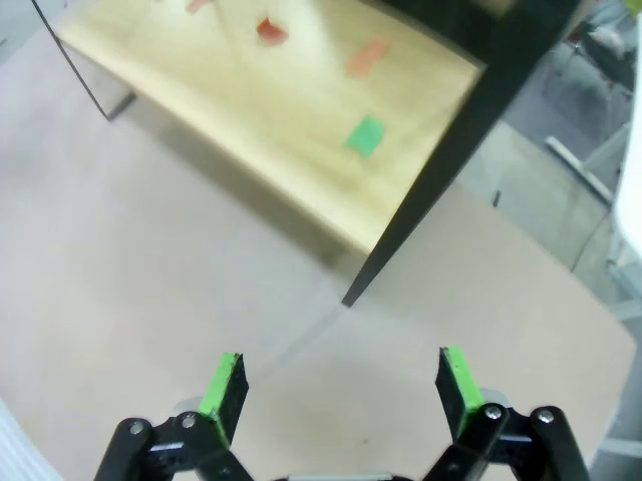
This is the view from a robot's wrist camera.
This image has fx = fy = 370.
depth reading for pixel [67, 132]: 47 cm
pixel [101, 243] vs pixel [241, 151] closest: pixel [241, 151]
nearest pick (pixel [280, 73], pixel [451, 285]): pixel [280, 73]
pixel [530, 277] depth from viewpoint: 37 cm
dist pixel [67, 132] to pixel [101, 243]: 22 cm
